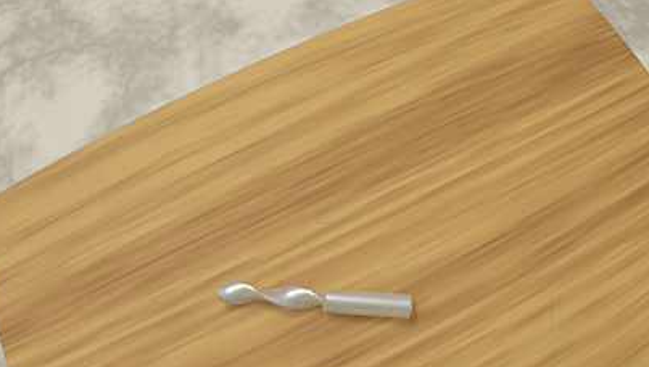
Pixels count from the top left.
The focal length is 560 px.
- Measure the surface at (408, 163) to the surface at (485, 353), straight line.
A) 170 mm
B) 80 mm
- B
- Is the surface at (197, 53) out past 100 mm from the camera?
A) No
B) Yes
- B
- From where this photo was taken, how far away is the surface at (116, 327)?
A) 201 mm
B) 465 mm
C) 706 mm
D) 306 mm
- A
